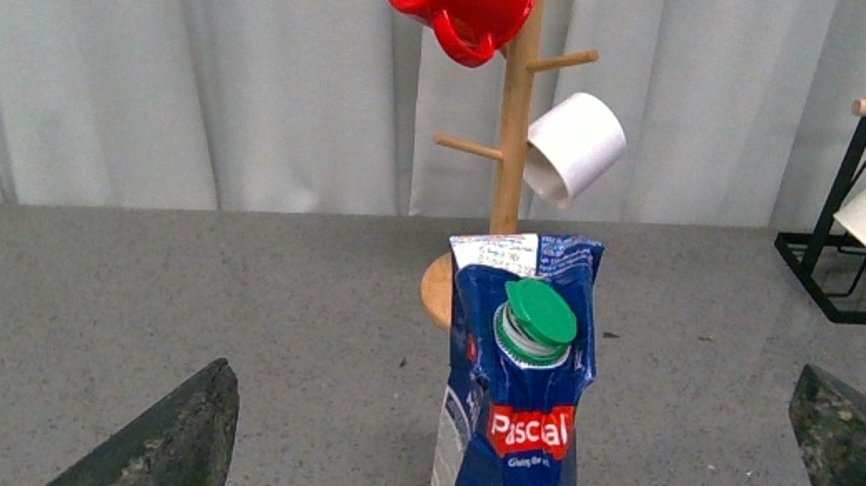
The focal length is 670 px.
### If the gripper wants to steer clear of the small white cup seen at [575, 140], which way should it move laterally?
Left

### In this photo, which way must the wooden mug tree travel vertically to reach the small white cup: up or down?
Down

### i'm wondering: would 80 cm forward take the fingertips past the small white cup? Answer yes or no.
Yes

### Would a 30 cm forward shift leave the gripper's fingertips short of the wooden mug tree? Answer yes or no.
Yes

### So in this frame, is the gripper off to the right or the left of the wooden mug tree?
Left

